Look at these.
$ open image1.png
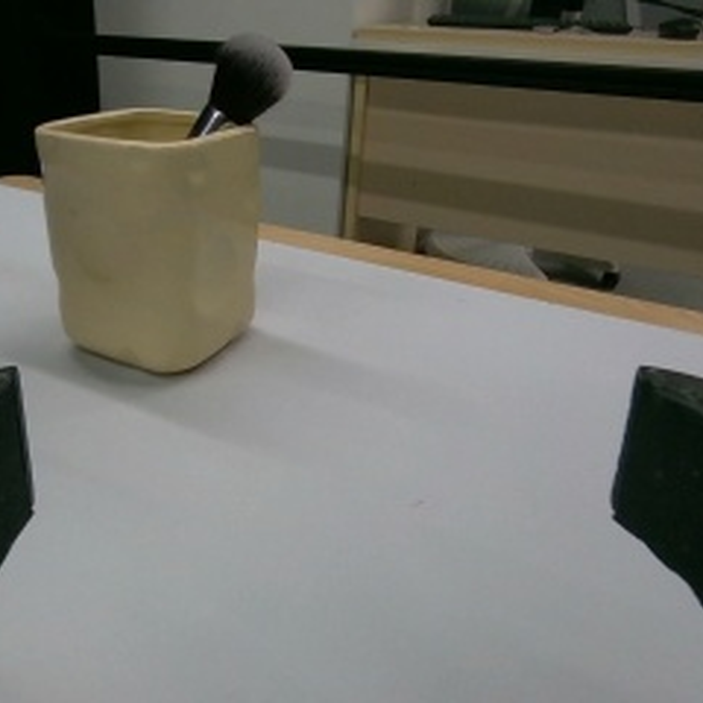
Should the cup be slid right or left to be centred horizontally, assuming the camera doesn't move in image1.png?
right
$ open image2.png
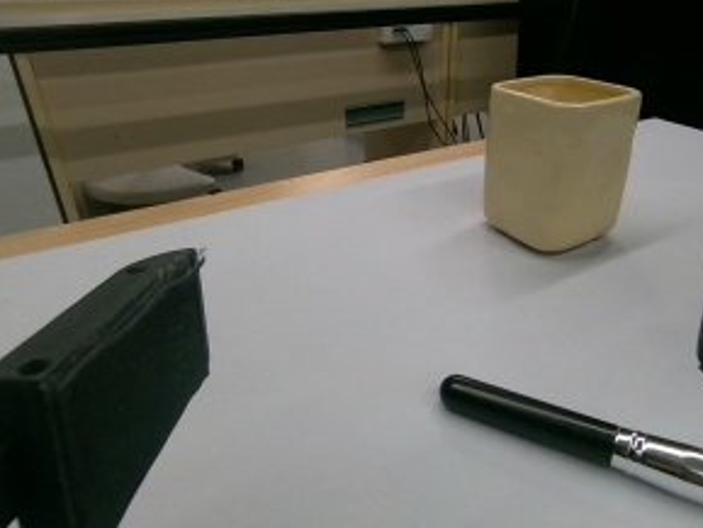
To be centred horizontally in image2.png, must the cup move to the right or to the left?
left
